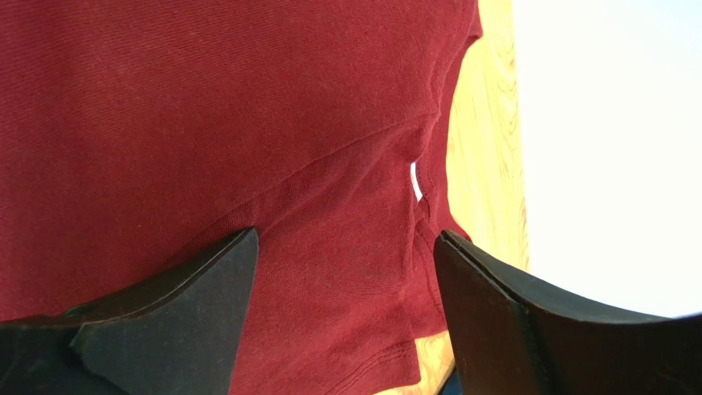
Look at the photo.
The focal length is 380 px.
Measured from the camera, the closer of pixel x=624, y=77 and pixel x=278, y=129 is pixel x=278, y=129.
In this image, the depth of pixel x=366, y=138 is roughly 16 cm.
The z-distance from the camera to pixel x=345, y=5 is 14 cm.
